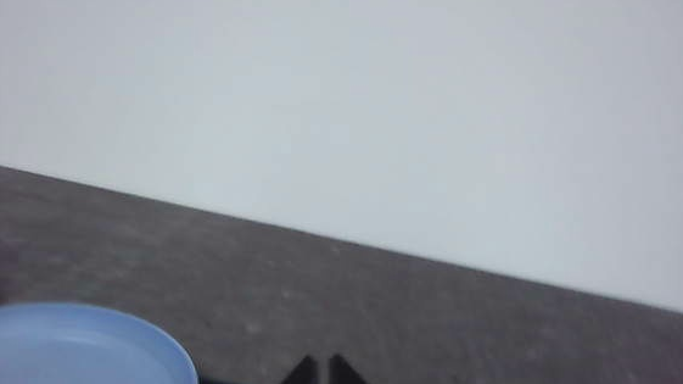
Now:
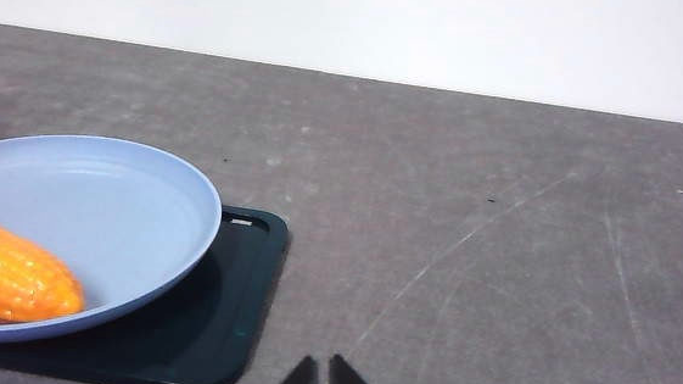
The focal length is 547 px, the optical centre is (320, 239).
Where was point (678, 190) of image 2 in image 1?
[629, 375]
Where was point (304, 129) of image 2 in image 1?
[286, 294]
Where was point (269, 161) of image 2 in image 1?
[250, 328]
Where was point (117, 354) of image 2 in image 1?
out of view
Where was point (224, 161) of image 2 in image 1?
[206, 326]
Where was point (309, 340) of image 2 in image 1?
out of view
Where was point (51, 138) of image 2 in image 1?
[48, 307]
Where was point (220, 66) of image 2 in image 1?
[214, 222]
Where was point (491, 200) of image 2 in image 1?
[454, 380]
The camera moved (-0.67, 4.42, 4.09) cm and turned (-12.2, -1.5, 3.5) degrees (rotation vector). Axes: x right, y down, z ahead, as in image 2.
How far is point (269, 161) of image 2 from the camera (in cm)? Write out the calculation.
In image 1: (250, 328)
Lens distortion: small
With the camera's turn undone = (250, 328) rotated by (12.2, 1.5, -3.5) degrees = (267, 214)
Parallax in y = 214 - 161 = 53 px
Pixels from centre = 214 - 239 = -25 px
Depth = (focal length × move down - pixels from centre × move ahead) / parallax = (547 × 4.42 - (-25) × 4.09) / 53 = (2417.74 - (-102.25)) / 53 = 2519.99 / 53 = 47.5 cm
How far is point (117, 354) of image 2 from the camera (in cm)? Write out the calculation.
In image 1: out of view, so can't triangulate
Estimated depth ≈ 27.2 cm
